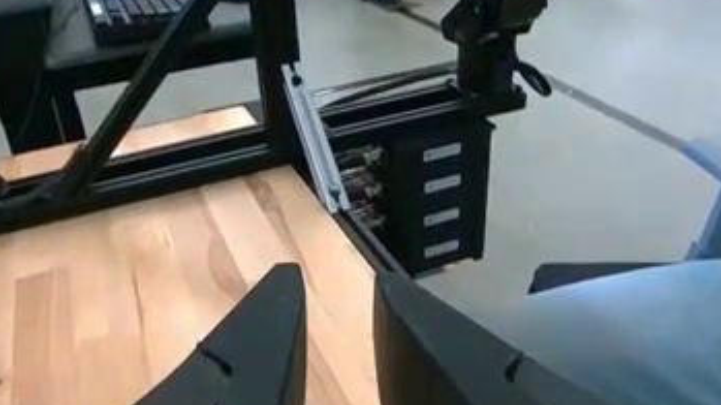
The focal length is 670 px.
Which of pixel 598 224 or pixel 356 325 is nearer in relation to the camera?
pixel 356 325

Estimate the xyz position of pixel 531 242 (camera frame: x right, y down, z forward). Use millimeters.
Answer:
(461, 109, 1905)

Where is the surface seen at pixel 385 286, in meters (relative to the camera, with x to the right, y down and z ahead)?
(0.003, 0.012, 0.102)

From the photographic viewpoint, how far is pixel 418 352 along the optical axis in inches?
3.21

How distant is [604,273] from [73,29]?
780 mm

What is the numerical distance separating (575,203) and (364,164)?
57.81 inches

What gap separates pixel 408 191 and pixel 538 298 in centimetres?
19.0

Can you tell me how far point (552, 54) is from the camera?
3.14 meters

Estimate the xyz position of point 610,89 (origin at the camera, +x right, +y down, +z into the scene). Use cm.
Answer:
(97.7, -44.8, 276.4)

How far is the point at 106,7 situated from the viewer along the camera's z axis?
902 mm

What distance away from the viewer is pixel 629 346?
694mm

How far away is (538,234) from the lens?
1.94 meters

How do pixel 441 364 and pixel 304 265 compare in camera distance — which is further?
pixel 304 265

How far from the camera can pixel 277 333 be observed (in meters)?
0.08

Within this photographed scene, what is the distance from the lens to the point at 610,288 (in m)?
0.76

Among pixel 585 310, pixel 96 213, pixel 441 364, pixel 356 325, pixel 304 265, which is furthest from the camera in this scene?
pixel 585 310

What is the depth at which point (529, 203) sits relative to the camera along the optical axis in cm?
207.1

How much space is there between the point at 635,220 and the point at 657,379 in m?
1.41

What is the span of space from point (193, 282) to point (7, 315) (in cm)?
14.5

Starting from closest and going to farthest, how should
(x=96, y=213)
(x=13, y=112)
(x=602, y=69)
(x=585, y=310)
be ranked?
1. (x=96, y=213)
2. (x=585, y=310)
3. (x=13, y=112)
4. (x=602, y=69)

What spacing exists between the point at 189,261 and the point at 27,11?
1.589 feet

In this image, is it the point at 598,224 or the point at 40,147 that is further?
the point at 598,224

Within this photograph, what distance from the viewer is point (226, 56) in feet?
2.98
